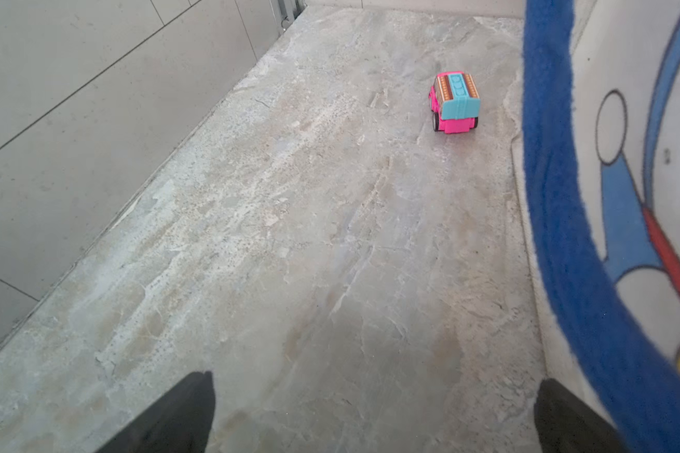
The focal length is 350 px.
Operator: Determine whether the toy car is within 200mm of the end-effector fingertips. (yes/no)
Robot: yes
